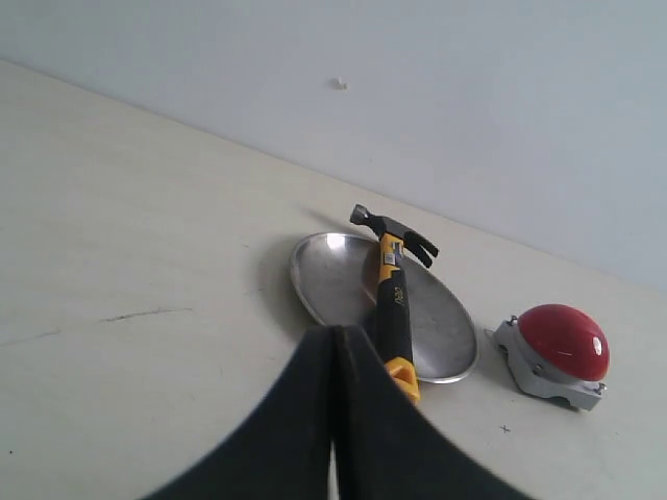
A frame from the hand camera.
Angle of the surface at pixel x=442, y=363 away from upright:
74°
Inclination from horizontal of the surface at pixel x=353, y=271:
7°
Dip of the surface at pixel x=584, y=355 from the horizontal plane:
46°
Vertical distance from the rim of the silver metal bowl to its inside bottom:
14 millimeters
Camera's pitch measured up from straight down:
61°
